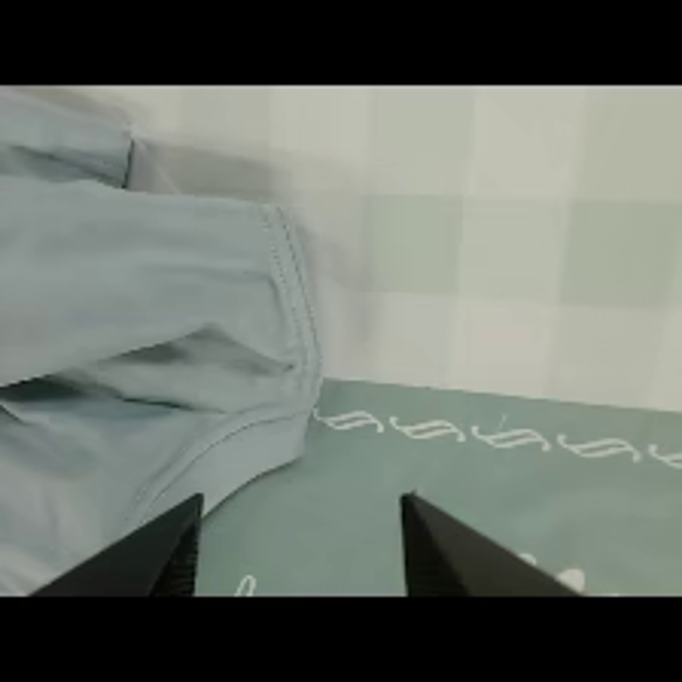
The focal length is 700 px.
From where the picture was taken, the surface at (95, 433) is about 35.6 cm away.
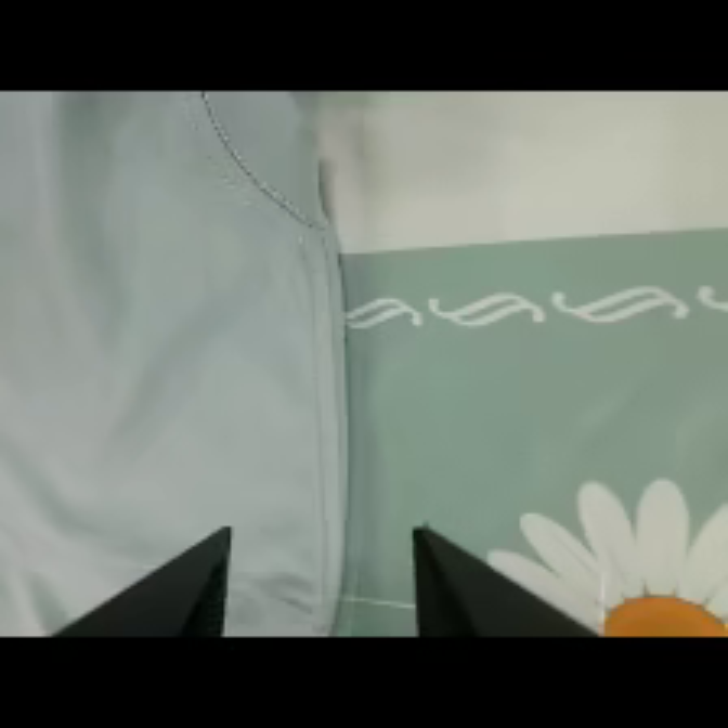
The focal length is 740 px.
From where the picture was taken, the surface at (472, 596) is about 15.0 cm away.
